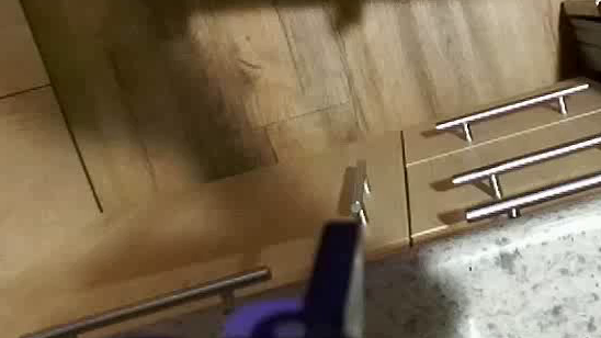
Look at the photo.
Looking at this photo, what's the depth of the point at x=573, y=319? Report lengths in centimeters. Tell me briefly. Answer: The range from the camera to the point at x=573, y=319 is 55.0 centimeters.
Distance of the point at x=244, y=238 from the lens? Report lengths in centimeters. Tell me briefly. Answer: The range from the camera to the point at x=244, y=238 is 89.7 centimeters.
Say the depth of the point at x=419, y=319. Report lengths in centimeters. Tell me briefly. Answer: The camera is separated from the point at x=419, y=319 by 55.8 centimeters.
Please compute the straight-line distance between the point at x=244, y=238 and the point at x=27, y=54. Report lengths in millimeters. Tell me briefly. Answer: From the point at x=244, y=238 to the point at x=27, y=54 it is 597 millimeters.
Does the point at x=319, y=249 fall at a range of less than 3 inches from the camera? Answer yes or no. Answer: no
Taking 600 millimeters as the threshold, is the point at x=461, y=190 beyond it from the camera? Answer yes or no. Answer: yes
